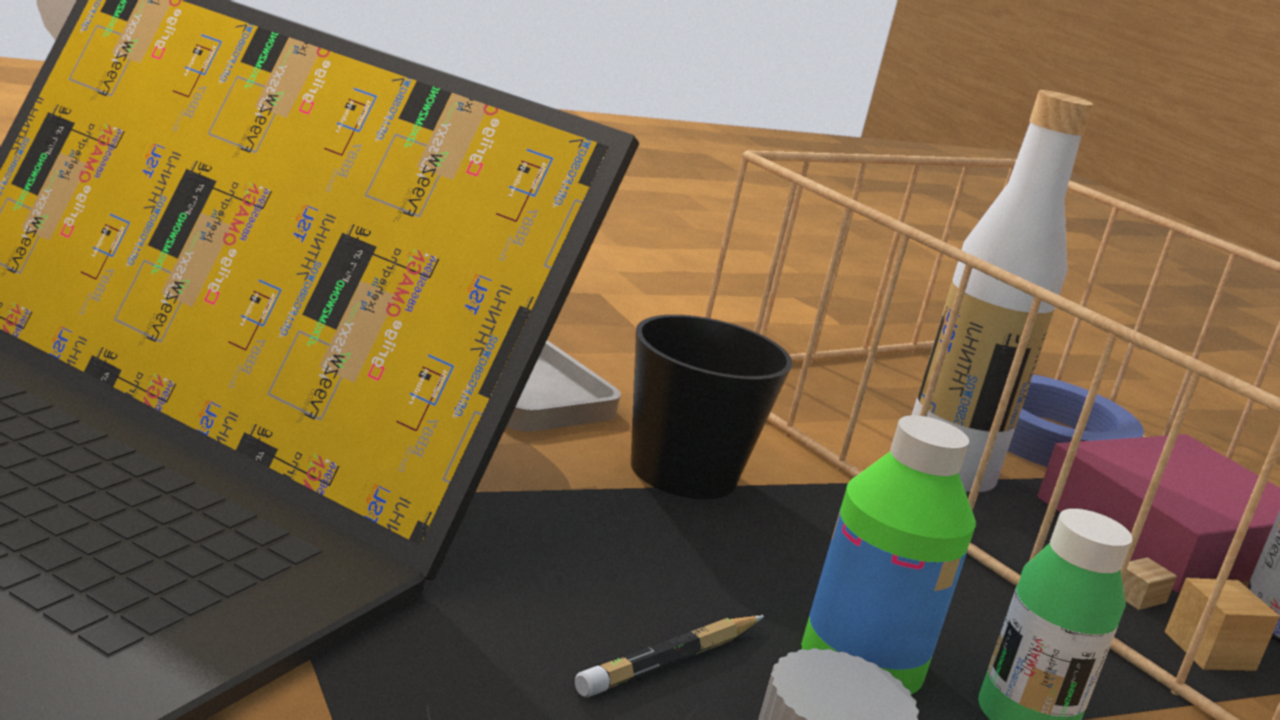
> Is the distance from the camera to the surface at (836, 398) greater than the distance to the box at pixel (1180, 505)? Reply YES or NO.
YES
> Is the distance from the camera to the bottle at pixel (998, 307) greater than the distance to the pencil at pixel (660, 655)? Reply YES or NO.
YES
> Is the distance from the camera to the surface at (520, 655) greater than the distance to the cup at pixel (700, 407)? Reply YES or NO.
NO
